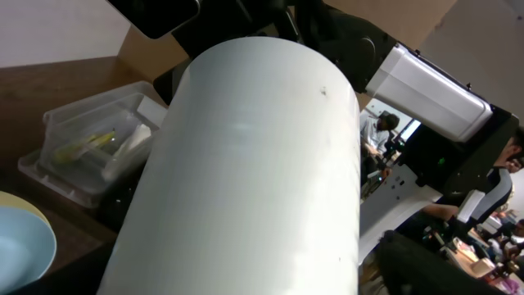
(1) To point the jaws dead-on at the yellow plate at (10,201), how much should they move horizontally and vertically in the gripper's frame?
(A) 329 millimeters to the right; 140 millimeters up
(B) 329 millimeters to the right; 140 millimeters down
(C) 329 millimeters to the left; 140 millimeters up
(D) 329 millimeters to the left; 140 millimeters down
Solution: (D)
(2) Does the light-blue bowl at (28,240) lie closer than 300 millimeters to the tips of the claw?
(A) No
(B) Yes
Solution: (A)
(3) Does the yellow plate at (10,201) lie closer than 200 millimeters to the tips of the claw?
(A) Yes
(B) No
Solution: (B)
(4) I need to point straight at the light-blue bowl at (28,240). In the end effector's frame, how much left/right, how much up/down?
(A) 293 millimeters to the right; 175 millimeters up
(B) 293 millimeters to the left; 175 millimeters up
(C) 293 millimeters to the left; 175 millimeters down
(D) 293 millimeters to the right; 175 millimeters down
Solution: (C)
